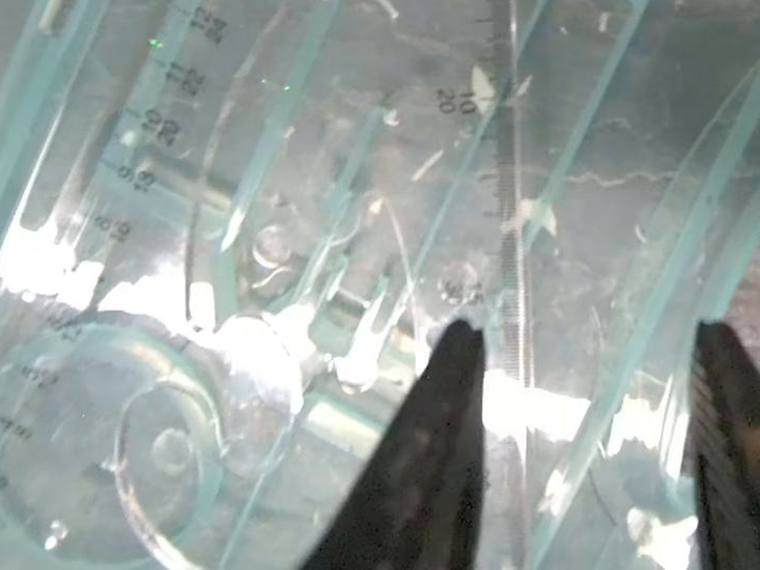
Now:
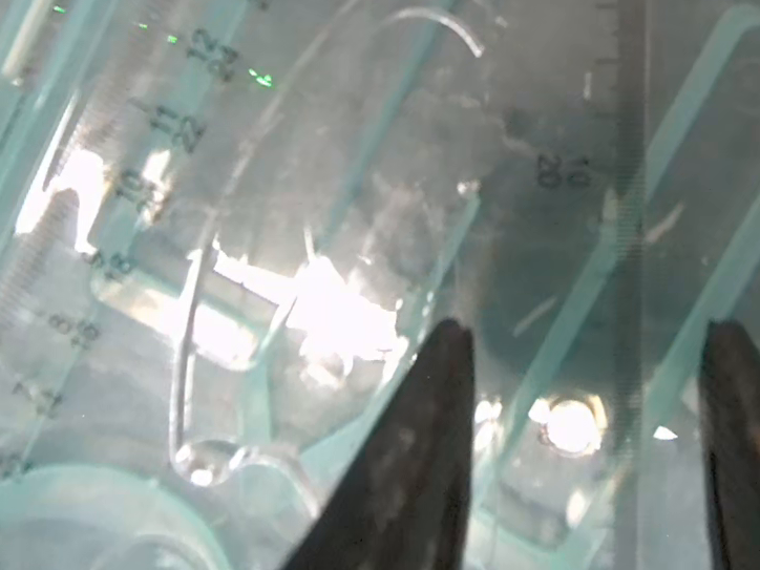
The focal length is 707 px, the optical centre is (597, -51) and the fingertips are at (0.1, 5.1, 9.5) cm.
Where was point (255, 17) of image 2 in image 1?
out of view
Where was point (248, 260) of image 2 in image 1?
[234, 174]
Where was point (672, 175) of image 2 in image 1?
[530, 89]
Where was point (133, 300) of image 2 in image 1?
[154, 205]
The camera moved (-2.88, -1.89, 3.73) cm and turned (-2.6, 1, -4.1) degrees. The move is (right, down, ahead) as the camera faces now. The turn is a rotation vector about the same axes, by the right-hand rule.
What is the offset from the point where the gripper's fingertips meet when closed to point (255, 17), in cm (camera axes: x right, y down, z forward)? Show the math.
In image 1: out of view, so can't triangulate
Depth ≈ 9.8 cm
Right of the camera = (x − centre x) × depth / focal length = (255 − 597) × 9.8 / 707 = -4.7 cm
Down from the camera = (y − centre y) × depth / focal length = (17 − (-51)) × 9.8 / 707 = 0.9 cm
From the fingertips = (right, down, depth) − fingertips = (-4.7, 0.9, 9.8) − (0.1, 5.1, 9.5) = (-4.8, -4.2, 0.3) cm
Would the fingertips close on that exact spot? no
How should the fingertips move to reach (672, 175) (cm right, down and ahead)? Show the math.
In image 1: (530, 89)
Lens distortion: small
Corrected for the turn = (530, 89) rotated by (2.6, -1, 4.1) degrees = (509, 51)
Disparity in x = 509 − 672 = -163 px
Pixels from centre = 509 − 597 = -88 px
Depth = (focal length × move right − pixels from centre × move ahead) / disparity = (707 × (-2.88) − (-88) × 3.73) / (-163) = (-2036.16 − (-328.24)) / (-163) = -1707.92 / (-163) = 10.5 cm
Right of the camera ≈ 1.1 cm
Down from the camera ≈ 3.1 cm
From the fingertips = (right, down, depth) − fingertips = (1.1, 3.1, 10.5) − (0.1, 5.1, 9.5) = (1.0, -2.0, 1.0) cm
Would the fingertips close on that exact spot? no
